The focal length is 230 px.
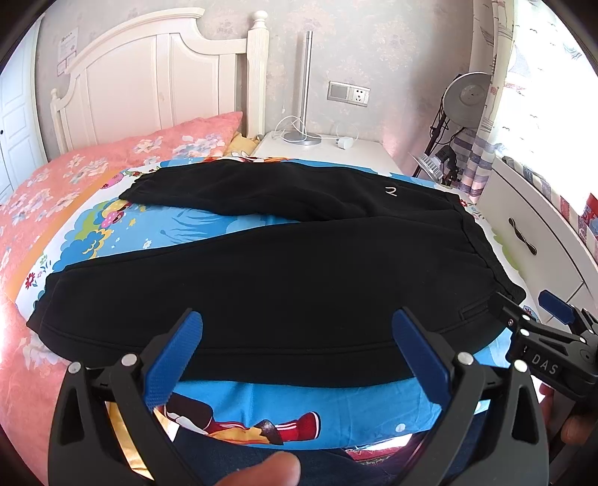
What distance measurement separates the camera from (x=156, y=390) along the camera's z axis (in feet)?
0.20

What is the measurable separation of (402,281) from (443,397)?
233 mm

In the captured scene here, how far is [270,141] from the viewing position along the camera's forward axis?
791 mm

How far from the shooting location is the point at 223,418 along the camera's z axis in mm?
179

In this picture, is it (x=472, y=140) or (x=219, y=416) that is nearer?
(x=219, y=416)

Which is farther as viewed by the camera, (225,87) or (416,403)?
(225,87)

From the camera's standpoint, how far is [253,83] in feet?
2.36

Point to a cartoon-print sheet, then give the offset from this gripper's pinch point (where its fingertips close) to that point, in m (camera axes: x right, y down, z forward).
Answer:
(336, 407), offset (0.039, 0.121, 0.060)

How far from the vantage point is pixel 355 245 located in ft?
1.02

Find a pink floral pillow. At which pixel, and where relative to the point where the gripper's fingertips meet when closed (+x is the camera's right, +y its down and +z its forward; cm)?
(123,153), offset (-68.2, -41.7, 53.9)

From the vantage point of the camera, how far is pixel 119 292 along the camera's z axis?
0.802ft

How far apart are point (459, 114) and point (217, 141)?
2.841 ft

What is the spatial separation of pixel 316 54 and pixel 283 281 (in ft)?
2.96

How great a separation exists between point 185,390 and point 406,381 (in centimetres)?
23.3

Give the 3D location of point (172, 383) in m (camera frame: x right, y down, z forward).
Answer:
(-0.050, 0.053, 0.072)

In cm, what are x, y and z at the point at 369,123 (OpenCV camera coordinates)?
(31.0, -54.1, 85.8)

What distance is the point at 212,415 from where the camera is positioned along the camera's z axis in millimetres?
179

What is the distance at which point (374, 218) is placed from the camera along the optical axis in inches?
13.55

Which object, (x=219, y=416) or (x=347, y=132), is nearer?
(x=219, y=416)
